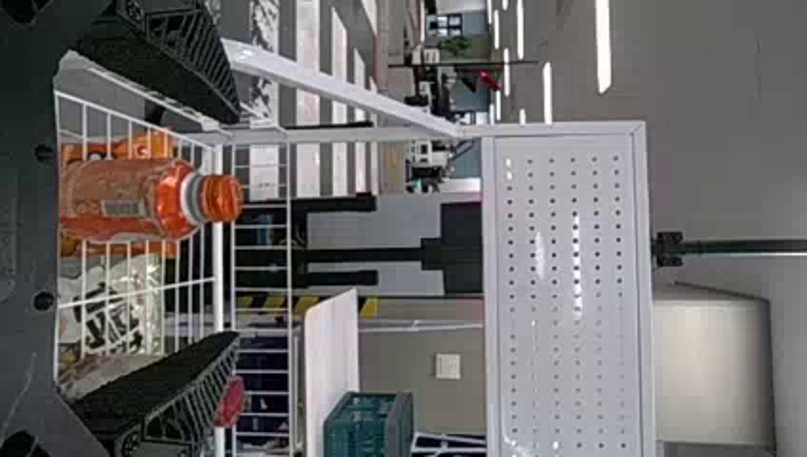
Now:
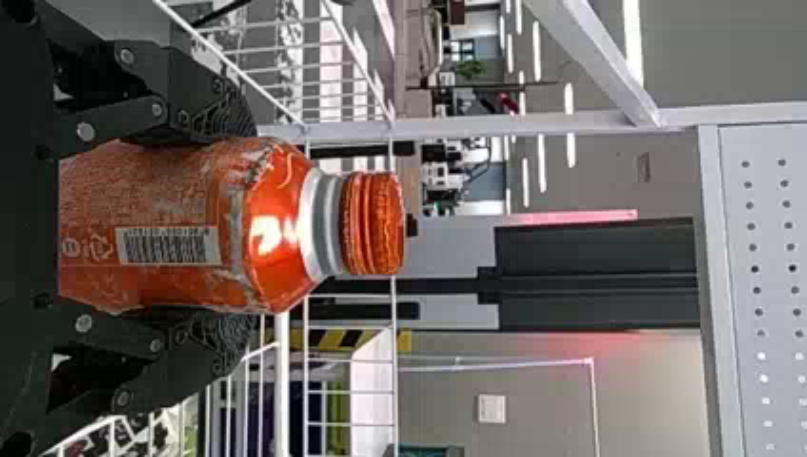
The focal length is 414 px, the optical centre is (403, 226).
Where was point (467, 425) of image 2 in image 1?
[425, 380]
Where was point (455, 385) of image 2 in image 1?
[414, 345]
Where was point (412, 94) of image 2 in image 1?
[394, 71]
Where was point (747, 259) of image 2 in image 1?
[505, 224]
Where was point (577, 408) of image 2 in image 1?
hidden
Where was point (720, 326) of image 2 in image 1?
[487, 265]
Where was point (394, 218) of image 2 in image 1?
[227, 197]
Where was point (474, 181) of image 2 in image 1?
[459, 159]
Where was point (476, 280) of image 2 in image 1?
[420, 250]
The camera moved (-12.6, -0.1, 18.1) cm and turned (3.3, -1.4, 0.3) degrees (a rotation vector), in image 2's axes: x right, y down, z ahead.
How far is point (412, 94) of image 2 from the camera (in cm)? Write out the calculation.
Match in image 1: (394, 71)
Lens distortion: small
With the camera's turn undone = (394, 71) rotated by (-3.3, 1.4, -0.3) degrees = (403, 98)
Disparity in x = 403 - 412 = -9 px, too small to triangulate
Estimated depth: about 652.3 cm
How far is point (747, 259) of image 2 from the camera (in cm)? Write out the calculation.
Match in image 1: (505, 224)
Lens distortion: small
With the camera's turn undone = (505, 224) rotated by (-3.3, 1.4, -0.3) degrees = (516, 247)
Disparity in x = 516 - 747 = -231 px
Pixels from centre = 516 - 403 = 113 px
Depth = (focal length * move right - pixels from centre * move ahead) / disparity = (414 * (-12.6) - 113 * 18.1) / (-231) = (-5216.4 - 2045.3) / (-231) = -7261.7 / (-231) = 31.4 cm
